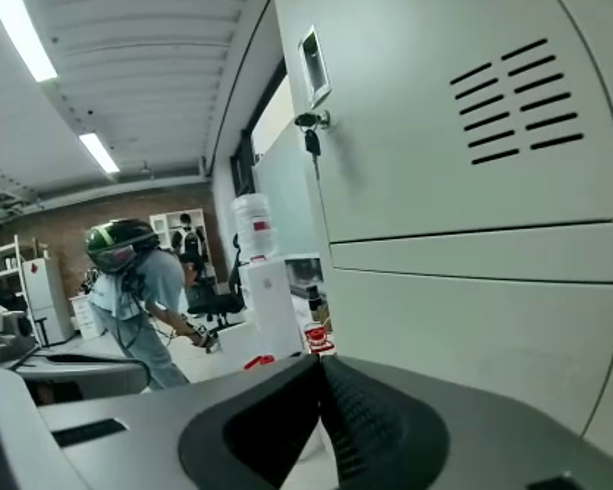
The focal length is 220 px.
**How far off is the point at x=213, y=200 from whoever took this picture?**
3.959 metres

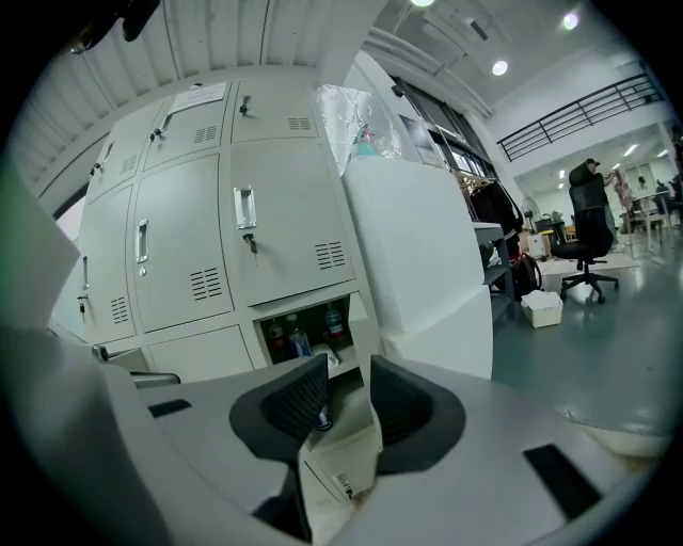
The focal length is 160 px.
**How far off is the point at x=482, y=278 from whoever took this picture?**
0.557 metres

